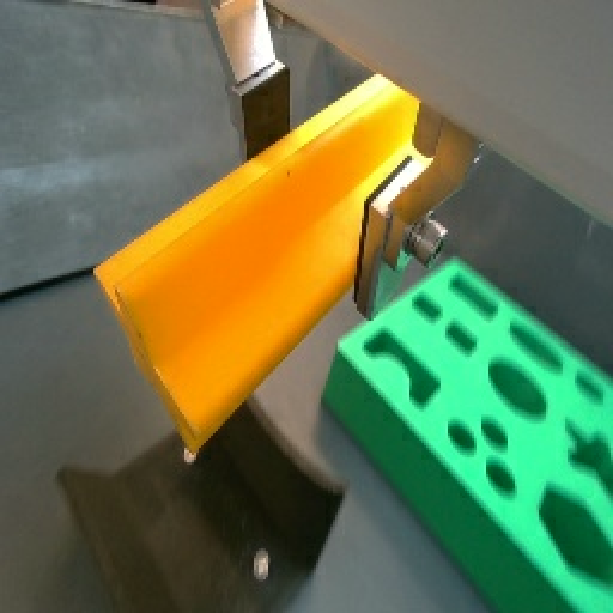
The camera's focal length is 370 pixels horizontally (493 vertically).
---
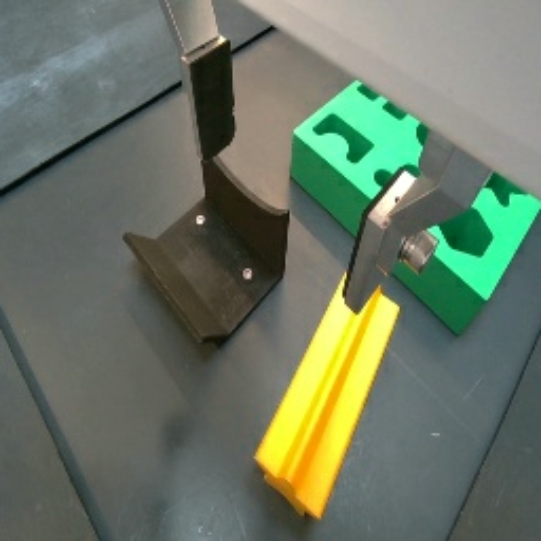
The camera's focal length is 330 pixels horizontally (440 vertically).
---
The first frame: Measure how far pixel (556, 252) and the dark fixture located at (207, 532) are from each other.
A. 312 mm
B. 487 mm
B. 487 mm
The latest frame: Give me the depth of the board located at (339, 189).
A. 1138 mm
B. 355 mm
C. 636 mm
B. 355 mm
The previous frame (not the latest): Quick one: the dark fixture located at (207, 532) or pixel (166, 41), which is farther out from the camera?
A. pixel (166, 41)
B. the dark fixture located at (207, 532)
A. pixel (166, 41)
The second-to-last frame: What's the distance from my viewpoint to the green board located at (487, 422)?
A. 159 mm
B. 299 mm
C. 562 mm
B. 299 mm
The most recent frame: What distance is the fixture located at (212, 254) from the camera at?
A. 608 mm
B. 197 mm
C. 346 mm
C. 346 mm
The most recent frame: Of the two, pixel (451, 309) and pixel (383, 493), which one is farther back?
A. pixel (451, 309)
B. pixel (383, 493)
A. pixel (451, 309)
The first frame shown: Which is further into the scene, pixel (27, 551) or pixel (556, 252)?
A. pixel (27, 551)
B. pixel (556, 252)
B. pixel (556, 252)
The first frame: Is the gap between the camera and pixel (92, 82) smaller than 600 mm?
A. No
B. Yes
B. Yes
